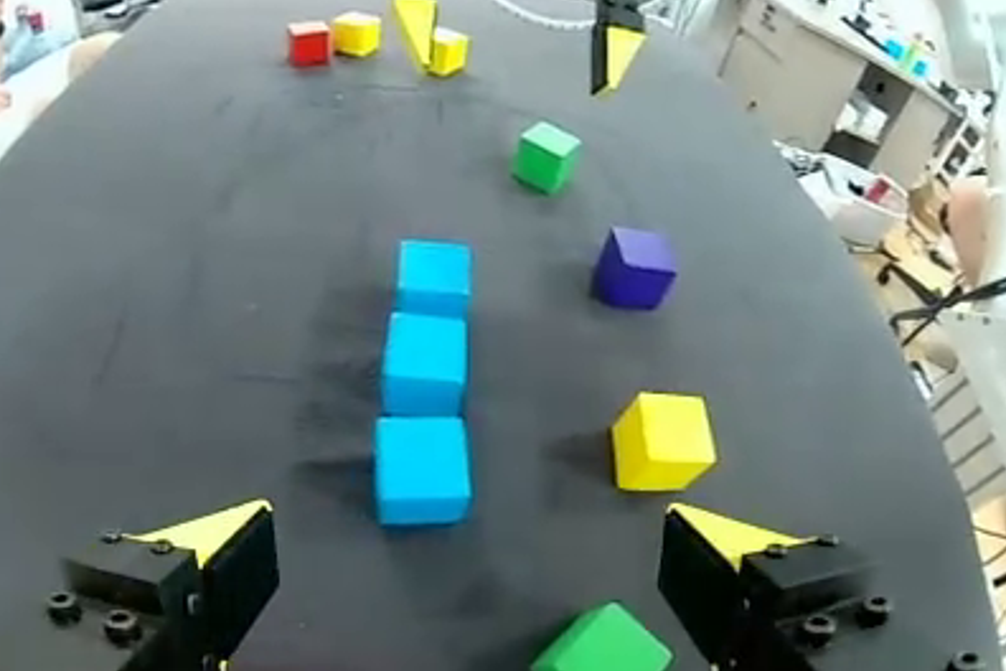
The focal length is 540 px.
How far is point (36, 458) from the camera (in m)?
0.168
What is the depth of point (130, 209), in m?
0.269
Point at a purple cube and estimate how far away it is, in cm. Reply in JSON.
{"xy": [636, 273], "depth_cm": 25.9}
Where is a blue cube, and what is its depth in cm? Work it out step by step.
Location: (422, 456)
Edges: (377, 471), (468, 471)
Size in pixels = 468 - 377 = 91 px
Real size: about 3.1 cm
Distance from the camera = focal length * real size / size in pixels = 540 * 3.1 / 91 = 18.4 cm
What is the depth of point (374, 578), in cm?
17.3
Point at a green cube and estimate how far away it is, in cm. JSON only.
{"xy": [547, 153], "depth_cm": 31.4}
